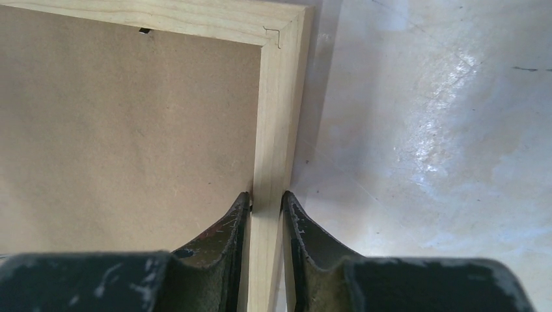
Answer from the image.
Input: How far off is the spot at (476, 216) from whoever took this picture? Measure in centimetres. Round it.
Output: I'd say 13 cm.
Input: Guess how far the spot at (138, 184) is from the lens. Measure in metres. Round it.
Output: Roughly 0.19 m from the viewpoint.
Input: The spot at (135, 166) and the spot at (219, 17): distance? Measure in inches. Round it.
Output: I get 4 in.
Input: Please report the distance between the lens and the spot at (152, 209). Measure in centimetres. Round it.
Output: Close to 19 cm.
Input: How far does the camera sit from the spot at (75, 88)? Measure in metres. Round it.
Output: That's 0.17 m.
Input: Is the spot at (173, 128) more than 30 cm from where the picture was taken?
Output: No
